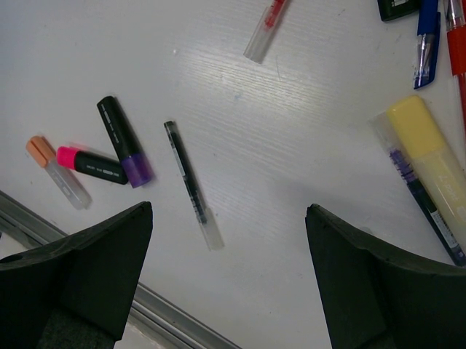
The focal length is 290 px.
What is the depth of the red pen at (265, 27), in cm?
24.4
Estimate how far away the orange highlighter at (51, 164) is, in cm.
39.3
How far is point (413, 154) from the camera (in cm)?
20.3
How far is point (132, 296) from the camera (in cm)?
12.4
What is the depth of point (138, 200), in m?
0.335
